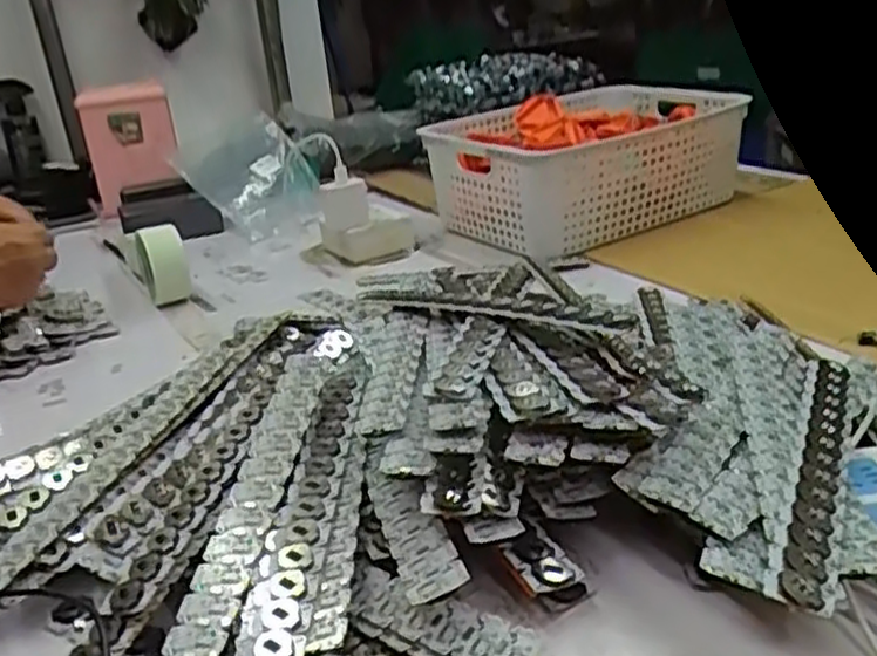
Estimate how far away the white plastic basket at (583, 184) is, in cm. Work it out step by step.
Edge pixels: (436, 203), (741, 136)
Actual span ≈ 38.2 cm
Span in the image = √((741 − 436)² + (203 − 136)²) = 312 px
Focal length ≈ 860 px
Distance from the camera = focal length × actual span / span in the image = 860 × 38.2 / 312 = 105.3 cm
